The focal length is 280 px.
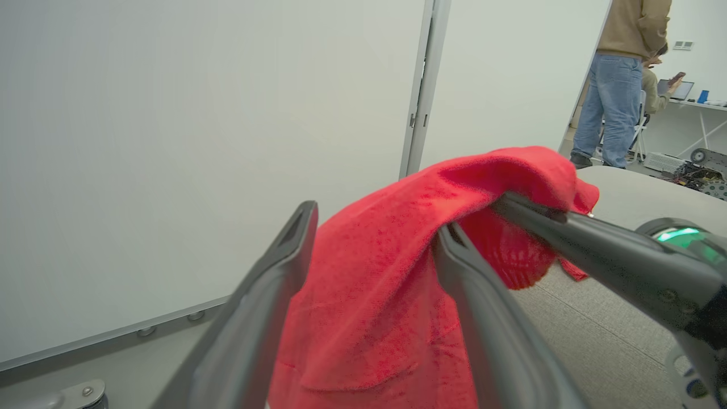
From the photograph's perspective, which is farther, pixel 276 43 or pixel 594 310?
pixel 276 43

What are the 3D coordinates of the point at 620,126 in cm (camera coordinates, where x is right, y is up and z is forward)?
(197.3, 52.8, 209.4)

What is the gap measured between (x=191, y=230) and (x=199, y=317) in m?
0.277

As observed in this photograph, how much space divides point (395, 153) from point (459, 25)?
0.373 m

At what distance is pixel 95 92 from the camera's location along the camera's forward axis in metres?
0.384

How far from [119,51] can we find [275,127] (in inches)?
10.22

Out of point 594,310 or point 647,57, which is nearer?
point 594,310

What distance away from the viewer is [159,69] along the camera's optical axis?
417mm

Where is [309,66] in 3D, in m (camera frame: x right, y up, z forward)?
(-0.111, 0.255, 0.551)

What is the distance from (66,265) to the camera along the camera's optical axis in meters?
0.445

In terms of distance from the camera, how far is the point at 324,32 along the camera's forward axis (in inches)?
21.19

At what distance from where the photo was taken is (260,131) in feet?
1.798

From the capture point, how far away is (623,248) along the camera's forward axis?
0.304 feet

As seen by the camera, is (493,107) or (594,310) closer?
(594,310)

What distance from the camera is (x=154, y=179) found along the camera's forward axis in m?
0.476

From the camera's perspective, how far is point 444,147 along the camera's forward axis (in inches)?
35.26

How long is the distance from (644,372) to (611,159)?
2486 mm

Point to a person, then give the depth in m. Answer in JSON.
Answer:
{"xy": [619, 86], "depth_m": 1.985}
